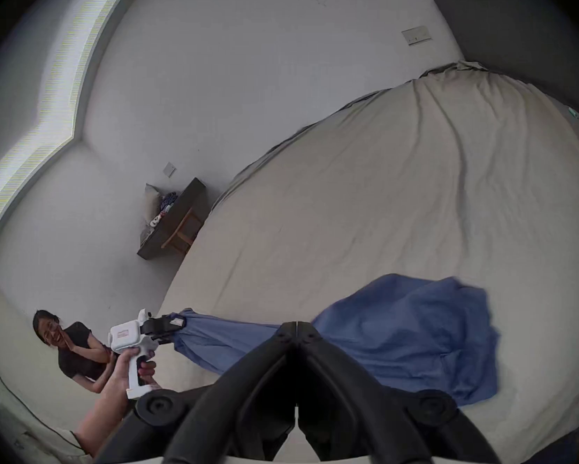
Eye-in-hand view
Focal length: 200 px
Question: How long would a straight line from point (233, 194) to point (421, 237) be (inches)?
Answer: Close to 44.5 in.

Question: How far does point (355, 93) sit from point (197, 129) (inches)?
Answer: That's roughly 45.3 in.

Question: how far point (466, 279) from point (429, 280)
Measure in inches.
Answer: Roughly 2.3 in.

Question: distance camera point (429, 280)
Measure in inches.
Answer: The depth is 9.3 in.

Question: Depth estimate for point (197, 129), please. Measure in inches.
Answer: The depth is 51.4 in.

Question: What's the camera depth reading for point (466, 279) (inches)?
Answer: Maybe 7.7 in.

